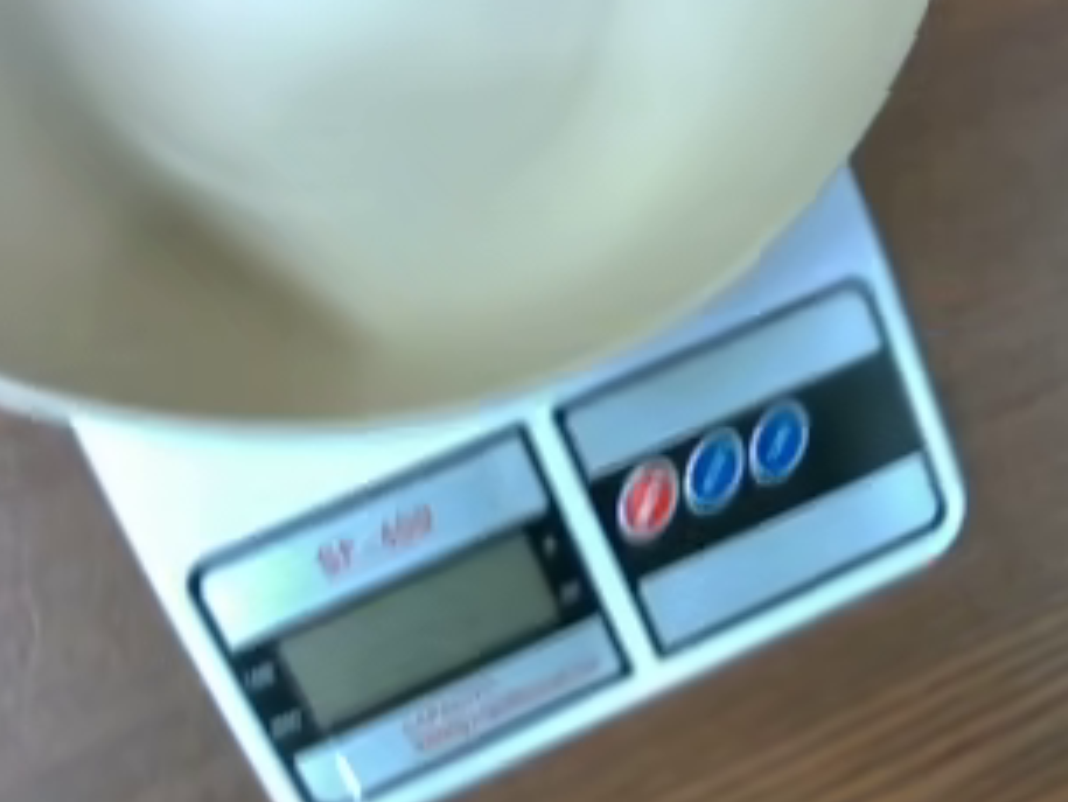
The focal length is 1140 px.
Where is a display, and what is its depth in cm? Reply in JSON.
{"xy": [425, 611], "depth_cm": 21.5}
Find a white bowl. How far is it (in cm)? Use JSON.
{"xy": [281, 110], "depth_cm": 18.8}
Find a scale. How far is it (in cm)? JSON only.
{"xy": [639, 551], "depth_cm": 22.3}
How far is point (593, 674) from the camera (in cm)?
22.5
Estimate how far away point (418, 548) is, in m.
0.21
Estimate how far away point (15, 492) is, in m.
0.22
